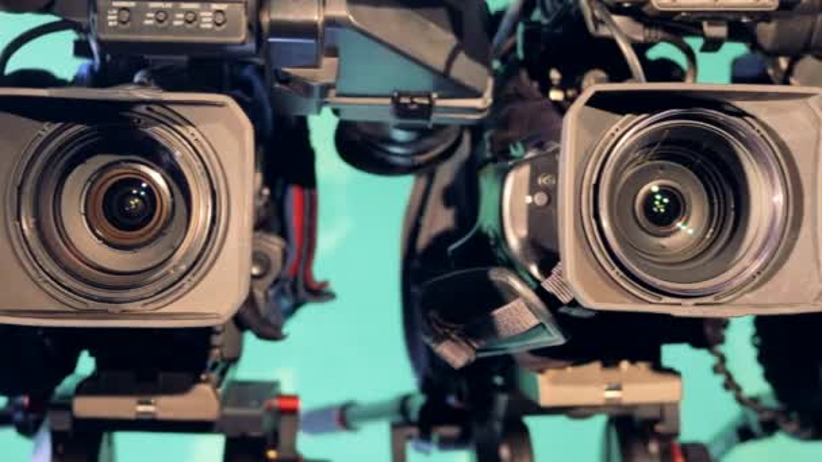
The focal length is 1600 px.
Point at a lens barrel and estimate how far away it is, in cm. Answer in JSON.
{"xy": [119, 210], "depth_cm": 76.8}
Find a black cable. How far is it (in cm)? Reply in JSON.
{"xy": [687, 53], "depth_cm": 77.3}
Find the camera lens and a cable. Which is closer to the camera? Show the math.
Camera lens: pixel (686, 201), depth ~ 76.5 cm
Cable: pixel (740, 392), depth ~ 84.6 cm
Depths: 76.5 < 84.6
Closer: camera lens
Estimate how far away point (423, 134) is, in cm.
83.5
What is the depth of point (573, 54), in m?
0.815
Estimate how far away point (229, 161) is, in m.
0.725
